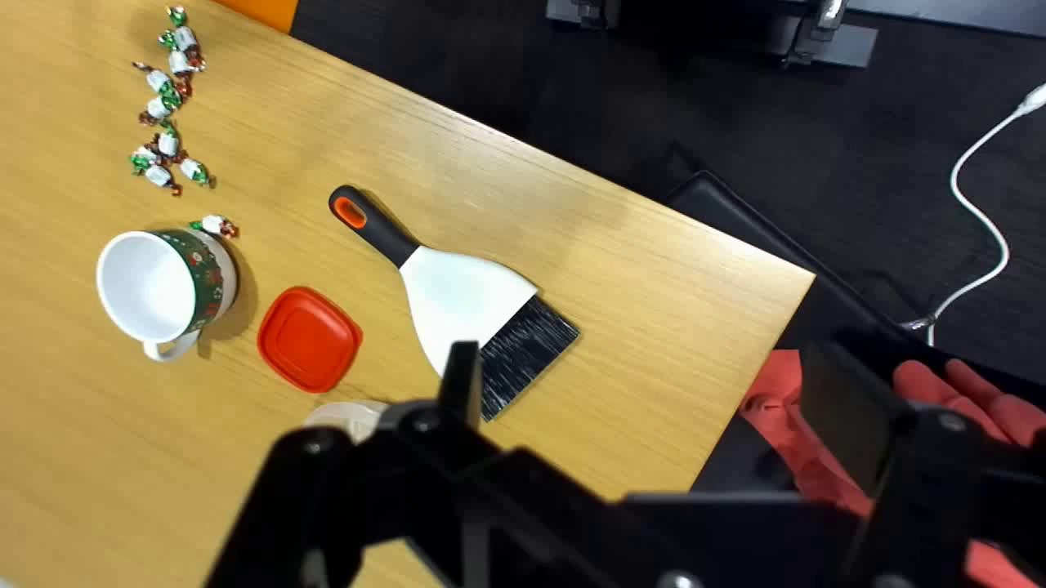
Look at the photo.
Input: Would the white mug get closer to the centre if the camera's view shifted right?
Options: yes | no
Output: no
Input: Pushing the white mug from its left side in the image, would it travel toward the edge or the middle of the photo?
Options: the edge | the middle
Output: the middle
